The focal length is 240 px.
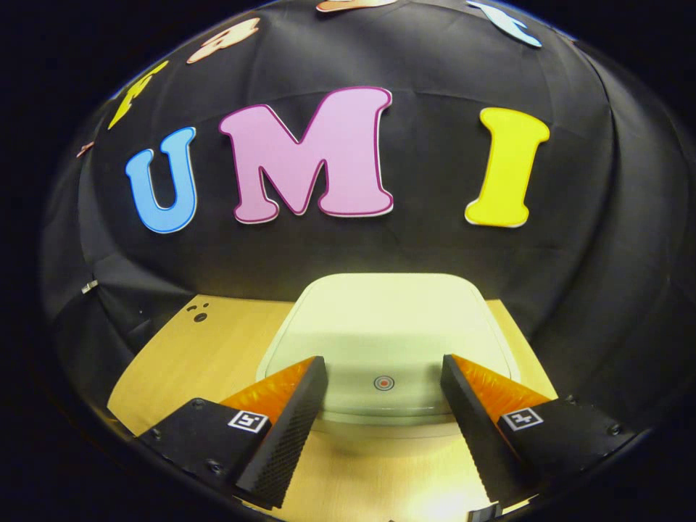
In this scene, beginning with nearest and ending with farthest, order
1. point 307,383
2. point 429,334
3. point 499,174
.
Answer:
point 307,383, point 429,334, point 499,174

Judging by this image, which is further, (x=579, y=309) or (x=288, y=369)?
(x=579, y=309)

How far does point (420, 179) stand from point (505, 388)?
41.3 cm

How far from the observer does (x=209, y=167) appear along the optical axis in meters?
0.430

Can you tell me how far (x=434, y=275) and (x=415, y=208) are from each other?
0.215 metres

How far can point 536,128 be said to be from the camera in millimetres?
269

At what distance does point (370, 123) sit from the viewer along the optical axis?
35.1 cm

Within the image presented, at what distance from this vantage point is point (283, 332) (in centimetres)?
20.2

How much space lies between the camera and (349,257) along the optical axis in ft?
1.775

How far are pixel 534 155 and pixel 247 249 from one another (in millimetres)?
714

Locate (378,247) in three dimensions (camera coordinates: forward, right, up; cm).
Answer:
(51.2, 6.8, 3.4)

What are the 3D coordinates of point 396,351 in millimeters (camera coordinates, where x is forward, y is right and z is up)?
(161, 35, -78)

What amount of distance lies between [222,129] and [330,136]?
10.09 inches

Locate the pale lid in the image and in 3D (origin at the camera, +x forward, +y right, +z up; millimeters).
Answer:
[390, 326], at (192, 36, -64)

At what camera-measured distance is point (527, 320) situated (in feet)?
1.831

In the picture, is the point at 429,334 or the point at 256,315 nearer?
the point at 429,334

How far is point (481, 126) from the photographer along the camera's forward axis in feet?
1.015

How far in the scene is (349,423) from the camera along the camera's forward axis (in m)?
0.115
